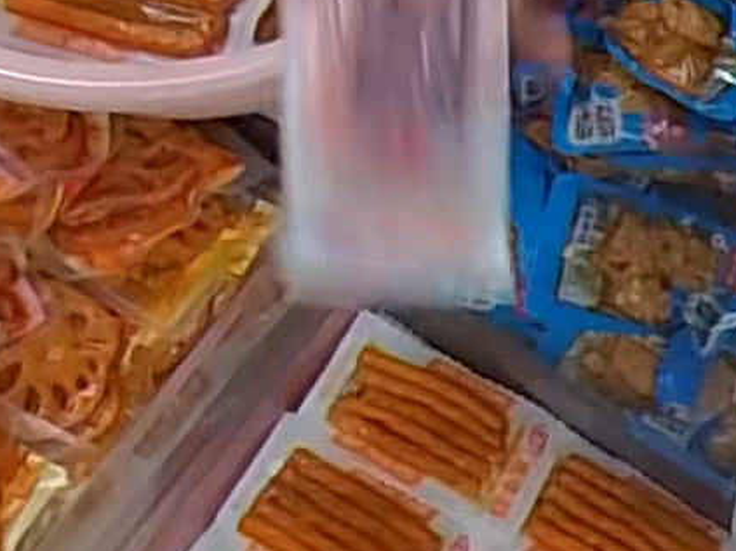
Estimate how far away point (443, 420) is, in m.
0.570
